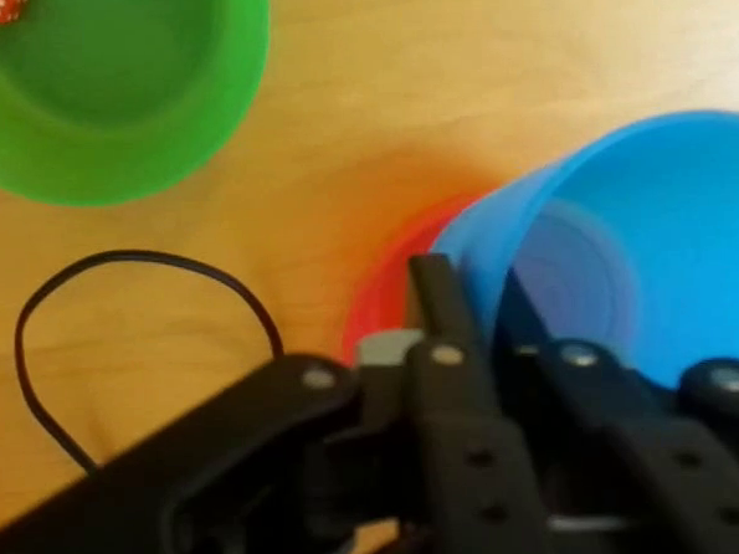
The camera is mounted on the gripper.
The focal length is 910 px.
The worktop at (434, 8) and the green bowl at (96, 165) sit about 5.2 inches from each other.
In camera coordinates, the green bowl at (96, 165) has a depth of 12.1 inches.
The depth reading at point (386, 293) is 14.0 inches.
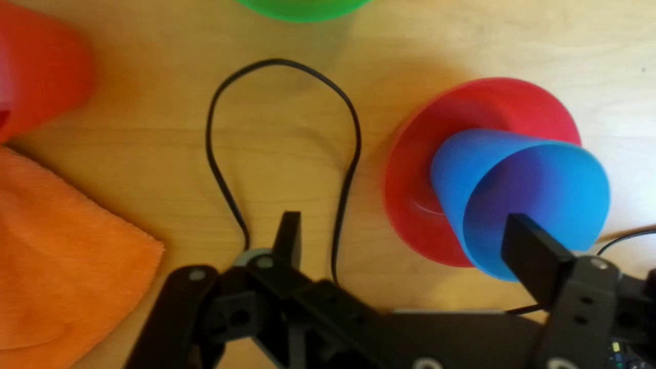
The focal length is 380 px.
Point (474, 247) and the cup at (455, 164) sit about 2.0 inches from each other.
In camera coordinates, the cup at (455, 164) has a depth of 8.9 inches.
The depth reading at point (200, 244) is 11.3 inches.
